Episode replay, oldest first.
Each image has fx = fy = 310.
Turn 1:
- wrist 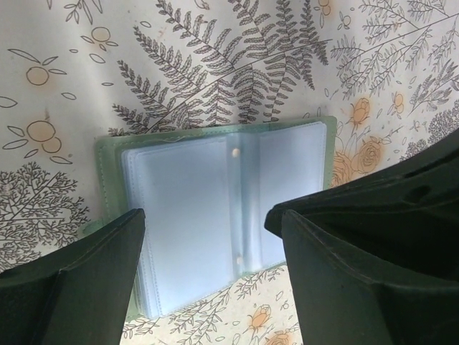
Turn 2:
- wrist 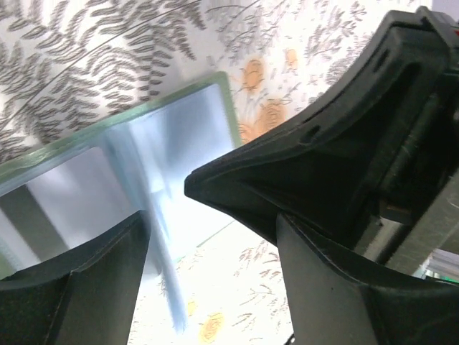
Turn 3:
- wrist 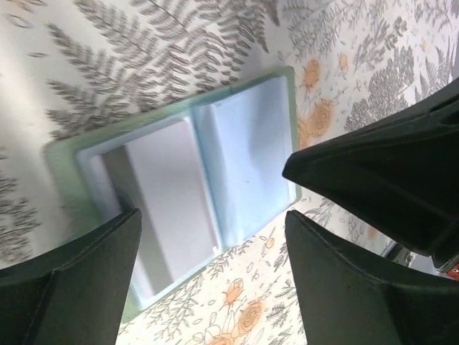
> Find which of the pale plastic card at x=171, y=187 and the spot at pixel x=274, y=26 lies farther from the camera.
spot at pixel x=274, y=26
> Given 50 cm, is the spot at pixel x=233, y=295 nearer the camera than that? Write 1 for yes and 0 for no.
1
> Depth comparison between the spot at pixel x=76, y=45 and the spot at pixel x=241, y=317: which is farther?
spot at pixel x=241, y=317
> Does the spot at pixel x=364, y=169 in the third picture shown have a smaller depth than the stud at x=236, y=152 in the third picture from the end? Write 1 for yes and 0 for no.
1
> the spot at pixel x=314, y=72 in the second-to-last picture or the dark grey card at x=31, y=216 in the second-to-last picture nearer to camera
dark grey card at x=31, y=216 in the second-to-last picture
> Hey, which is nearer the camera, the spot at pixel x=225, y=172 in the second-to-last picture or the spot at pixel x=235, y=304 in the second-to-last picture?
spot at pixel x=225, y=172 in the second-to-last picture
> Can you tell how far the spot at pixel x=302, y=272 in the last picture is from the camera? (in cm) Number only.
12.0
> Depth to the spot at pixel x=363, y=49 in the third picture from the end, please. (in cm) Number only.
22.3
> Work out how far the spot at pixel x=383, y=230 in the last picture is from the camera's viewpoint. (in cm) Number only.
15.6
